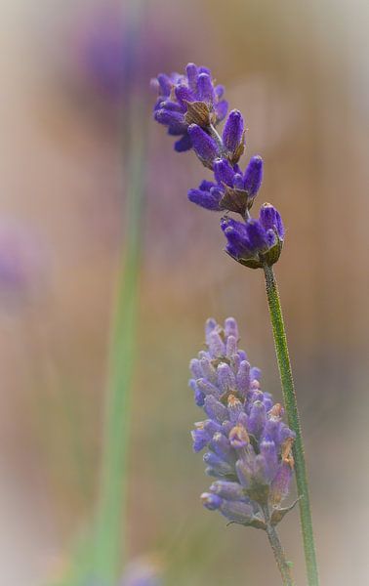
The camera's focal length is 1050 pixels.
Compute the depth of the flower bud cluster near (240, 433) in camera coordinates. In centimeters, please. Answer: 19.7
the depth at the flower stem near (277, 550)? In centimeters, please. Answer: 18.6
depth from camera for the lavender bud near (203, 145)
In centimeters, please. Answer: 20.8
